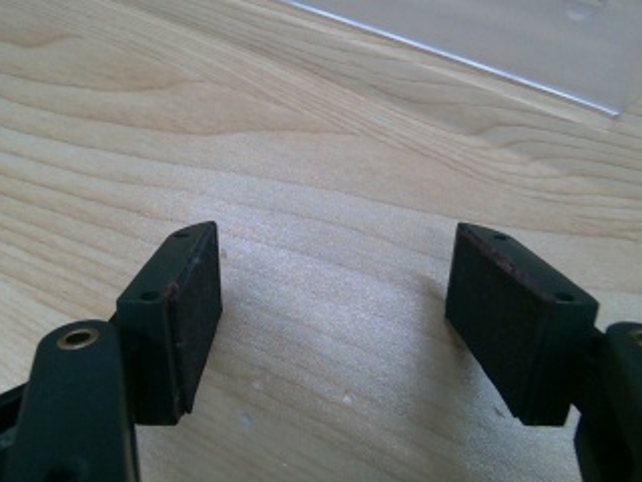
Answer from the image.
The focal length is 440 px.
The depth of point <526, 195> is 0.136m.
Measured from the camera, point <460, 209> is 0.132m away.
Of point <360, 209> and point <372, 91>, the more distant from the viewpoint is point <372, 91>.
Point <442, 252> appears at a camera distance of 0.125m.
